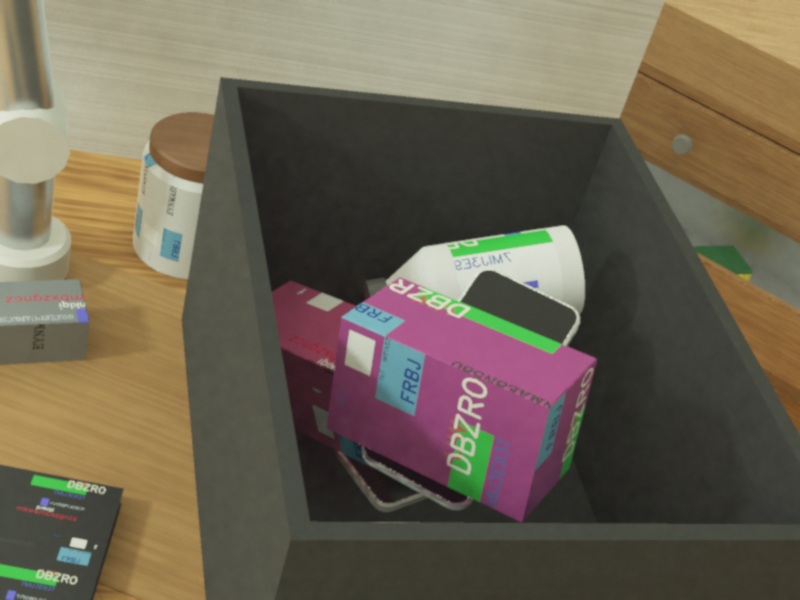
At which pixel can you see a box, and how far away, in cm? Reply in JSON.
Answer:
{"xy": [459, 395], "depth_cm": 69.6}

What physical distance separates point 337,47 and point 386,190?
354mm

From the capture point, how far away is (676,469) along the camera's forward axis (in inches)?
32.63

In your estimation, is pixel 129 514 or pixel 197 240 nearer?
pixel 129 514

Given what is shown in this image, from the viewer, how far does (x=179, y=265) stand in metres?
1.031

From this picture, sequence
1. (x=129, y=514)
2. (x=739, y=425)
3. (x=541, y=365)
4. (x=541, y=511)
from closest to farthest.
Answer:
(x=541, y=365), (x=739, y=425), (x=129, y=514), (x=541, y=511)

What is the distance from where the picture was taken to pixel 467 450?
0.707 m

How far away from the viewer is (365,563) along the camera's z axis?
60.0cm

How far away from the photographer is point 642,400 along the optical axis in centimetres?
87.9

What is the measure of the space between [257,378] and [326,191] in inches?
11.37

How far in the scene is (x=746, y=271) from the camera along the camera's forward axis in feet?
5.959

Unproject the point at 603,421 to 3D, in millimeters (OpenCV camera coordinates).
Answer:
(148, 89, 935)

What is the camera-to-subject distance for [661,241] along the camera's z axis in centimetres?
86.5

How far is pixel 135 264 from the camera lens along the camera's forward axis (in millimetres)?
1049

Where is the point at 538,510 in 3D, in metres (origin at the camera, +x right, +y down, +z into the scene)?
(0.101, 0.153, 0.932)

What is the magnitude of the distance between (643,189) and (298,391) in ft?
0.911

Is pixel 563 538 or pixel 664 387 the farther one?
pixel 664 387

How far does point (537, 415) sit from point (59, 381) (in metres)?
0.406
